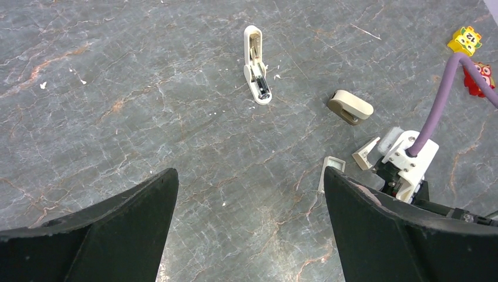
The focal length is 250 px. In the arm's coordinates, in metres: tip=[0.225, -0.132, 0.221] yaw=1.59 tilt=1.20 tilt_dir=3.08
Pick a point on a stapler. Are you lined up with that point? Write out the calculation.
Stapler: pixel (255, 67)
Where the gripper would land if lowered vertically: (219, 201)
Error right in the picture ≈ 0.044 m
Error up in the picture ≈ 0.194 m
Picture right, in the arm's axes = (cos(yaw), sin(yaw)) = (cos(1.59), sin(1.59)) = (-0.019, 1.000)
Picture up, in the arm's axes = (-sin(yaw), cos(yaw)) = (-1.000, -0.019)
Move = error right × picture right + error up × picture up = 0.044 × (-0.019, 1.000) + 0.194 × (-1.000, -0.019) = (-0.195, 0.040) m
Target = tip + move = (0.225, -0.132) + (-0.195, 0.040) = (0.030, -0.092) m
Distance to move = √((-0.195)² + 0.040²) = 0.199 m
Lined up (within 0.02 m)? 0.199 ≥ 0.02, so no
